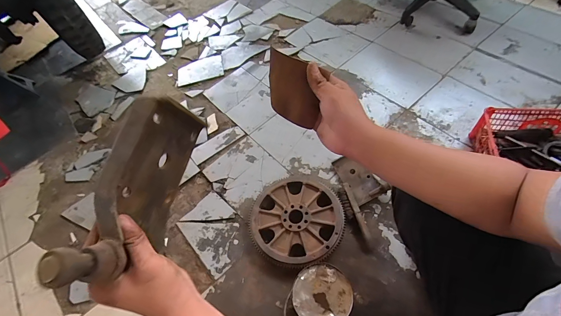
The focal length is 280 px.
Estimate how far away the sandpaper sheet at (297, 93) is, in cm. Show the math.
Edge pixels: (271, 47), (314, 128)
Real span ≈ 14.2 cm
Apparent span = √((314 − 271)² + (128 − 47)²) = 92 px
Depth = focal length × real span ÷ apparent span = 280 × 14.2 ÷ 92 = 43.2 cm
